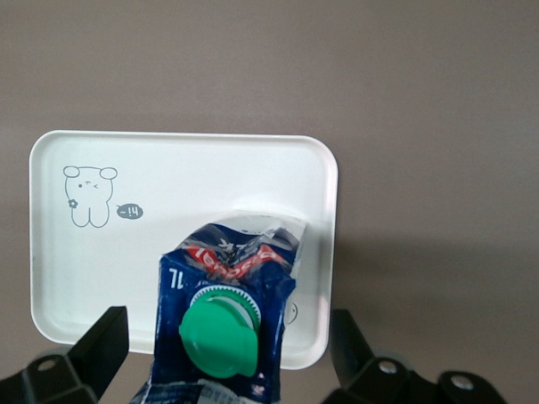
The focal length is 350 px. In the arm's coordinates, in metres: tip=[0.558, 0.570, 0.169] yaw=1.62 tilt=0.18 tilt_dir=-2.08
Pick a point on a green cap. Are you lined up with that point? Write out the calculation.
Green cap: at (219, 327)
Where the gripper would land: (233, 317)
Error right in the image ≈ 0.004 m
Error up in the image ≈ 0.012 m, after correcting for the viewing angle (in raw pixels, the point is below the landing spot)
Image right, in the arm's axes = (cos(yaw), sin(yaw)) = (cos(1.62), sin(1.62)) = (-0.049, 0.999)
Image up, in the arm's axes = (-sin(yaw), cos(yaw)) = (-0.999, -0.049)
Move = error right × image right + error up × image up = 0.004 × (-0.049, 0.999) + 0.012 × (-0.999, -0.049) = (-0.012, 0.003) m
Target = tip + move = (0.558, 0.570) + (-0.012, 0.003) = (0.546, 0.573) m
Length of the move = √((-0.012)² + 0.003²) = 0.012 m
Lined up (within 0.02 m)? 0.012 < 0.02, so yes
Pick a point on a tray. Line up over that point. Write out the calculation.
Tray: at (158, 185)
Where the gripper would land: (233, 317)
Error right in the image ≈ -0.109 m
Error up in the image ≈ 0.063 m
Image right, in the arm's axes = (cos(yaw), sin(yaw)) = (cos(1.62), sin(1.62)) = (-0.049, 0.999)
Image up, in the arm's axes = (-sin(yaw), cos(yaw)) = (-0.999, -0.049)
Move = error right × image right + error up × image up = -0.109 × (-0.049, 0.999) + 0.063 × (-0.999, -0.049) = (-0.058, -0.112) m
Target = tip + move = (0.558, 0.570) + (-0.058, -0.112) = (0.500, 0.458) m
Length of the move = √((-0.058)² + (-0.112)²) = 0.126 m
Lined up already (within 0.02 m)? 0.126 ≥ 0.02, so no
